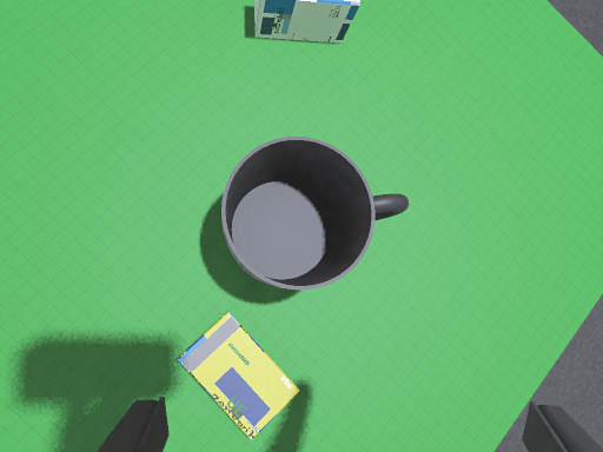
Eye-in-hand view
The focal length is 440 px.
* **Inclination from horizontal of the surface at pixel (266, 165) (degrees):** 86°
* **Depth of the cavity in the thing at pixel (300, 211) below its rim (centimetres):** 6.6 centimeters
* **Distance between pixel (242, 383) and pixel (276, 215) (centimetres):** 10.4 centimeters
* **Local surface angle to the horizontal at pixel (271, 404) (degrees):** 0°
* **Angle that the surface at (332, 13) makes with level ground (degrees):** 90°
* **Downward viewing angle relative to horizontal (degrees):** 76°
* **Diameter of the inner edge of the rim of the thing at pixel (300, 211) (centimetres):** 7.4 centimeters
